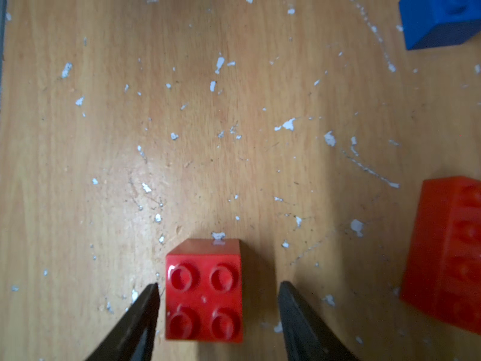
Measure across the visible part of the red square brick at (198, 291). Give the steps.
Real span ≈ 3.0 cm
Opposite edges: (165, 291), (242, 291)
Span in the image = 242 − 165 = 77 px
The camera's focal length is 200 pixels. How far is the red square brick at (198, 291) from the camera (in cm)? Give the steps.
Distance from the camera = focal length × real span / span in the image = 200 × 3.0 / 77 = 7.8 cm
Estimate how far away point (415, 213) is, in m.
0.112
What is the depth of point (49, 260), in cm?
12.8
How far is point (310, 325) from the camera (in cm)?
6.9
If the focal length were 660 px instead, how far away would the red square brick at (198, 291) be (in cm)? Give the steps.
Distance from the camera = focal length × real span / span in the image = 660 × 3.0 / 77 = 25.7 cm
